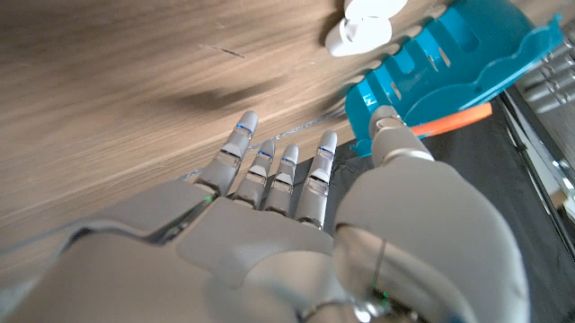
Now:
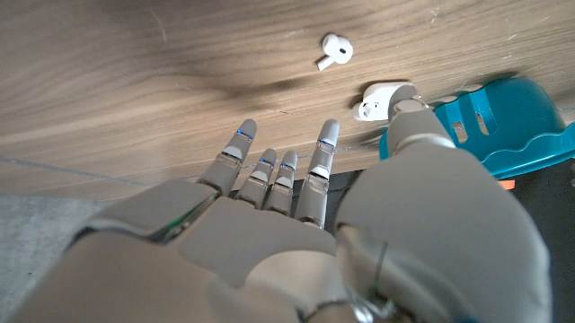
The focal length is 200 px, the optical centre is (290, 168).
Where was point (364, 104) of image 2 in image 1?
[345, 22]
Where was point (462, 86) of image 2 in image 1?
[431, 7]
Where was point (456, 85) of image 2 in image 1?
[428, 4]
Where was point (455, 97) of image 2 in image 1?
[421, 27]
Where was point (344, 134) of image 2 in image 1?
[309, 98]
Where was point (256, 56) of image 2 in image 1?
out of view
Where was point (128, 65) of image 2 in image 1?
out of view
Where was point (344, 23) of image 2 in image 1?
out of view
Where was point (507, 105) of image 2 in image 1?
[483, 16]
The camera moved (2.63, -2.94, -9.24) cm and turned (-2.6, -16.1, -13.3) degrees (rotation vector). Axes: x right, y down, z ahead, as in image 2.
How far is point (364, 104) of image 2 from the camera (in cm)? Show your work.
Match in image 1: (345, 22)
Lens distortion: small, but non-square pixels can throw off triangulation
Depth ≈ 22.7 cm
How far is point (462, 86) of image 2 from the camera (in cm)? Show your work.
Match in image 1: (431, 7)
Lens distortion: small, but non-square pixels can throw off triangulation
Depth ≈ 24.4 cm
